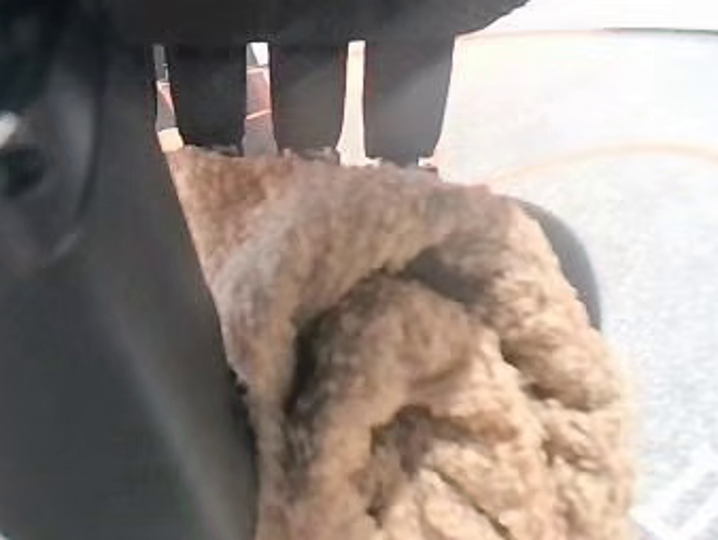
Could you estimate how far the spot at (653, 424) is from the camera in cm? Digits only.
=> 15.2
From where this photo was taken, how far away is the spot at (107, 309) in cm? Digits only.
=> 5.8
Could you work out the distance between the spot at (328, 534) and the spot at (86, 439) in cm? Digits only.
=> 3.2
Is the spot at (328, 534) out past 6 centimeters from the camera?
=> yes
